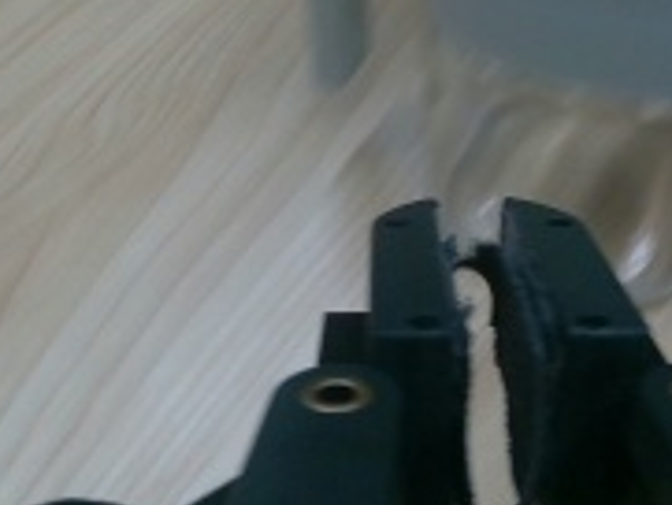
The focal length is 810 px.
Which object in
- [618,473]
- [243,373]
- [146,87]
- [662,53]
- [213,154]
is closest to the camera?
[618,473]

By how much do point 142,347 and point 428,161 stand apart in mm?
94

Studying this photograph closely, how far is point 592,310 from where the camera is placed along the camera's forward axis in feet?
0.257

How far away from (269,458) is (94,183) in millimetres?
192

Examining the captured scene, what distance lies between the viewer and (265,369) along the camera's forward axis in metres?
0.197

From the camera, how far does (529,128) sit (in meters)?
0.235

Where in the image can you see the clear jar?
(610, 42)

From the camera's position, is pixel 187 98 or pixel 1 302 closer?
pixel 1 302

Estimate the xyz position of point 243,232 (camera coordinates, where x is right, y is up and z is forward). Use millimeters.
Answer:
(-25, 5, 225)

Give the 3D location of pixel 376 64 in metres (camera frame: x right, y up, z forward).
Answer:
(0.014, 0.060, 0.262)

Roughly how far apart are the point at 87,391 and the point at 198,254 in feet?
0.152

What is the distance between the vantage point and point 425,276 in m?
0.092

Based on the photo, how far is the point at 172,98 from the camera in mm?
262

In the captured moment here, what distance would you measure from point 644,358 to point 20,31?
274mm

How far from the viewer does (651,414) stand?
0.221ft

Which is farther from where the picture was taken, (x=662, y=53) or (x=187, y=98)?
(x=187, y=98)

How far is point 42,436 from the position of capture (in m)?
0.193

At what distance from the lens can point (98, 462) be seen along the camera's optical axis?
0.614 feet
